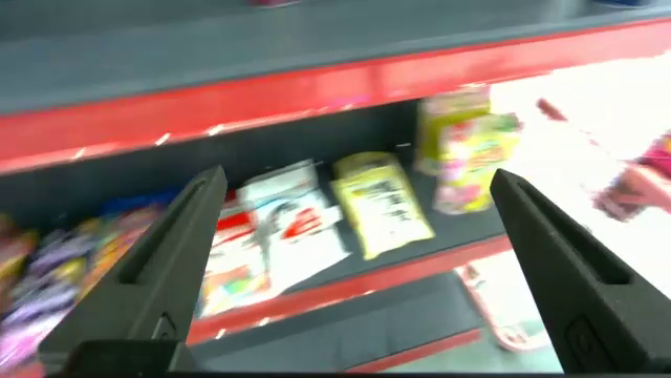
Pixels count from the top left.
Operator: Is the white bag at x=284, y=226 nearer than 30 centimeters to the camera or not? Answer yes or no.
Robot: No
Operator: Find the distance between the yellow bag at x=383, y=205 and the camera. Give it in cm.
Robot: 68.2 centimeters
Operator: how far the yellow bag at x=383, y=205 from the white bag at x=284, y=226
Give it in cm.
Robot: 19.8 centimeters
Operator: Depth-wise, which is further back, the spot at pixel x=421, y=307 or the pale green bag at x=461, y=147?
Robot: The spot at pixel x=421, y=307
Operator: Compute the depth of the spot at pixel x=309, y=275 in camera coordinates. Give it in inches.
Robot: 23.9 inches
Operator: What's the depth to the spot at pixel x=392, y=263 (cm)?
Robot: 63.0 centimeters
